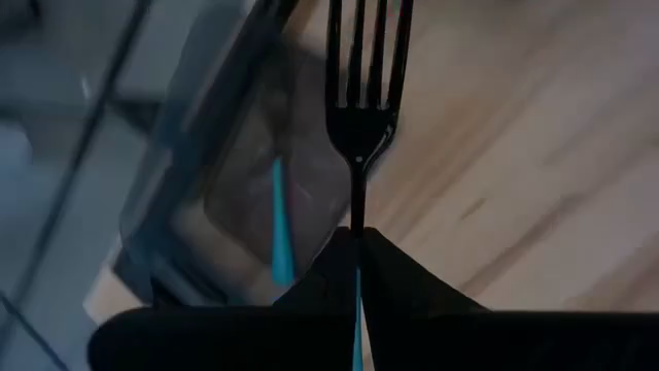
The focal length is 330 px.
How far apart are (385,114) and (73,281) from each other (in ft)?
6.958

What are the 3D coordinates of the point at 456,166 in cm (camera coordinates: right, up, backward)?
(9.0, 1.6, -24.0)

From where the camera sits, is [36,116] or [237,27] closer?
[237,27]

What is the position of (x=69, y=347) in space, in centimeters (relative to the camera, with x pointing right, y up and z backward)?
(-141.7, -86.0, -178.5)

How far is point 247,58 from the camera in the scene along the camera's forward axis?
0.258 meters

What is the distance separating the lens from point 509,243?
0.779ft

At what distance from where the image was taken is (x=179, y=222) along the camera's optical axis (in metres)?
0.321

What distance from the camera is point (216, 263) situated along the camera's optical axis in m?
0.320

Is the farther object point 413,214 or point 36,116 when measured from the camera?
point 36,116

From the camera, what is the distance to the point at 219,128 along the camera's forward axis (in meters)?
0.284

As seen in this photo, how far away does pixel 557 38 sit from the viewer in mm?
208

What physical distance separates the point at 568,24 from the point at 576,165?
89 millimetres

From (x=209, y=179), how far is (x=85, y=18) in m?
1.555

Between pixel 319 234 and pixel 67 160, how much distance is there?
1.769 m

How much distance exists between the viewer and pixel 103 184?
58.98 inches

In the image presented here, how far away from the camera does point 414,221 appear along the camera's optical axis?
25.6 cm

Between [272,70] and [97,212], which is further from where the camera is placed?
[97,212]

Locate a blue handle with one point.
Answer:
(357, 335)
